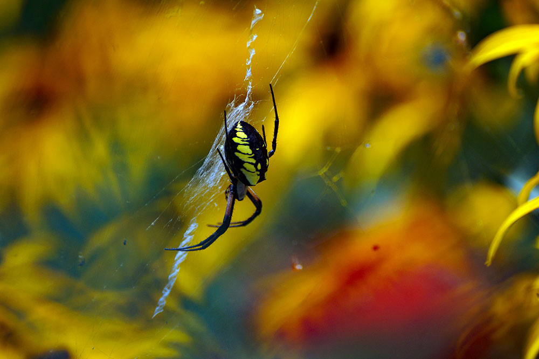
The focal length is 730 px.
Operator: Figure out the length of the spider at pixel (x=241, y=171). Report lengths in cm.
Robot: Approx. 4.3 centimeters
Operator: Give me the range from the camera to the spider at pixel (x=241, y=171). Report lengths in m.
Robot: Approx. 0.179 meters
